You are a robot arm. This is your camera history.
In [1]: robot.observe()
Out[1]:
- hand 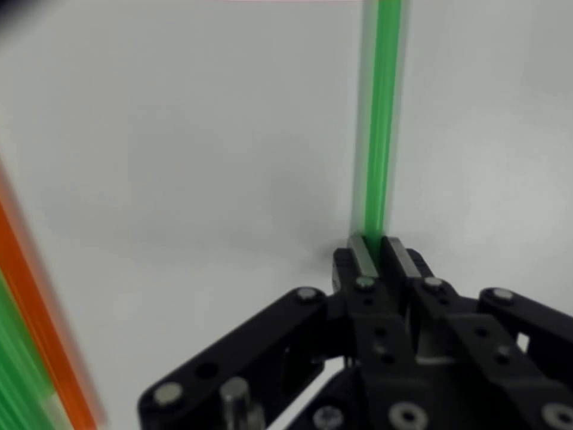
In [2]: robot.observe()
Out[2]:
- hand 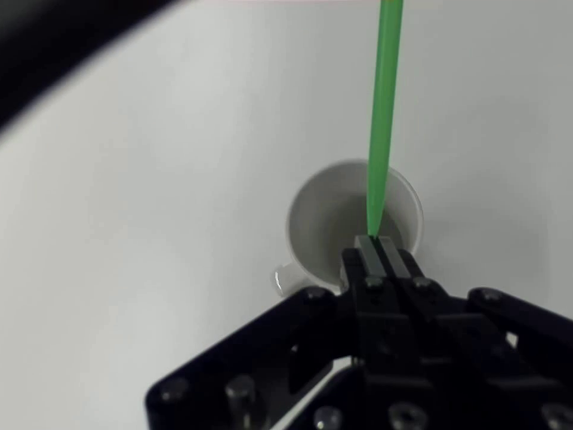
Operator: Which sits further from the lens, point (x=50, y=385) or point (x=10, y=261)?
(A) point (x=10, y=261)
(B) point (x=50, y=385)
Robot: (A)
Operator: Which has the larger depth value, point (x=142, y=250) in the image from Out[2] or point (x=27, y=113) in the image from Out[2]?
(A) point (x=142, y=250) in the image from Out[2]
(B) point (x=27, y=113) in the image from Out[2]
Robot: (B)
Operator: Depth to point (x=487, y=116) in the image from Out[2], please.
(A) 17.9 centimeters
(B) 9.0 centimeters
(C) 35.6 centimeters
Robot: (C)
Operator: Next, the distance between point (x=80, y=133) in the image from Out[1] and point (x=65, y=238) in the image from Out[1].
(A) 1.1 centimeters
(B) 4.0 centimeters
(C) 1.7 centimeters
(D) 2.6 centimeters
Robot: (B)
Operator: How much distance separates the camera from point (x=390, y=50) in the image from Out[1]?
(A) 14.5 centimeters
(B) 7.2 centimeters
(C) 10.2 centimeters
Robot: (A)
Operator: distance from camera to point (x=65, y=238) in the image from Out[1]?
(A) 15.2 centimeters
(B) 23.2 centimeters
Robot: (A)
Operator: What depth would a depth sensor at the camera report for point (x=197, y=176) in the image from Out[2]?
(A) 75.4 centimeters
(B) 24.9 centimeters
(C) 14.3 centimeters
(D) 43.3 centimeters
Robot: (D)
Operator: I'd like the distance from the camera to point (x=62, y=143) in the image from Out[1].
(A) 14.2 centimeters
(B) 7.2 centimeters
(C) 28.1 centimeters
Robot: (A)
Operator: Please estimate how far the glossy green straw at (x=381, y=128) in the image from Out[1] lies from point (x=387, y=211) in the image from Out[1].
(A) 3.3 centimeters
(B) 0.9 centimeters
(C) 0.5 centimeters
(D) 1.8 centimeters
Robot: (A)
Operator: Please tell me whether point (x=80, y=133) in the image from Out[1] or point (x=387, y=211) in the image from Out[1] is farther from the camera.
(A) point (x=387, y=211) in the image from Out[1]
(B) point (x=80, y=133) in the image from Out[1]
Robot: (A)
